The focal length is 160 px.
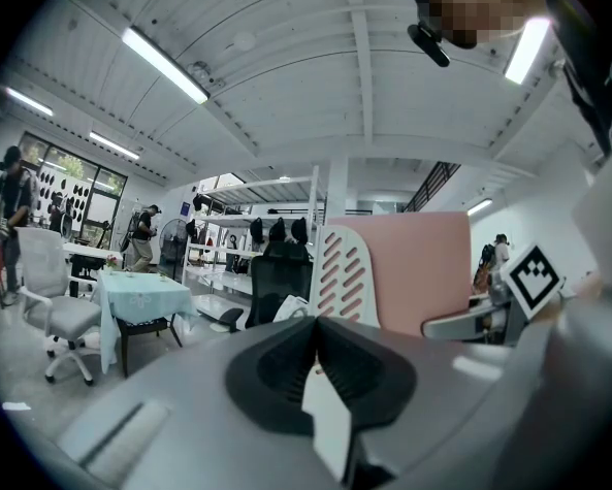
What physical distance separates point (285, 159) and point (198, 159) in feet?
7.024

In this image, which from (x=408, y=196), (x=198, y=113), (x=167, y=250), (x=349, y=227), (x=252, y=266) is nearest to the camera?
(x=349, y=227)

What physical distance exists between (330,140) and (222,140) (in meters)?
1.879

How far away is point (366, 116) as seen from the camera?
138.2 centimetres

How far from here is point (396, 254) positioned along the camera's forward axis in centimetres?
21.0

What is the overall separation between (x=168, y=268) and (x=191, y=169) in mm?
2567

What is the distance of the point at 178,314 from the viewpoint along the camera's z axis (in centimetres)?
99.2

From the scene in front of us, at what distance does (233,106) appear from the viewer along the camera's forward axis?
61.70 inches

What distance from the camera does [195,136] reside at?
208.9 centimetres

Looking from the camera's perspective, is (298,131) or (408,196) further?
(408,196)

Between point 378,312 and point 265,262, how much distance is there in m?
1.017

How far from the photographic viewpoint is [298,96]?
1422 millimetres

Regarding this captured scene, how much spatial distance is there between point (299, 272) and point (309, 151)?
6.354 ft

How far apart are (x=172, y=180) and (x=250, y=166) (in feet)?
9.624

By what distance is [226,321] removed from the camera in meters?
0.724

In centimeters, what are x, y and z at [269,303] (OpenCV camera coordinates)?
(-26.3, 42.7, 108.2)

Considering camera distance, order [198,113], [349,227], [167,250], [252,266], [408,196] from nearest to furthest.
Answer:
[349,227], [252,266], [198,113], [167,250], [408,196]

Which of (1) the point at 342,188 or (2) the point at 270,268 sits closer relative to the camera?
(2) the point at 270,268

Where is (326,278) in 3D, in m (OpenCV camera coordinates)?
(0.037, 0.060, 0.275)

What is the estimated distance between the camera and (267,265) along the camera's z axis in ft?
3.750

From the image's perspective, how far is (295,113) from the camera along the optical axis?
5.581ft

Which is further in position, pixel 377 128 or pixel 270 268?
pixel 377 128

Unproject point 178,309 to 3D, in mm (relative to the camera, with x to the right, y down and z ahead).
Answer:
(-1000, 512, 981)
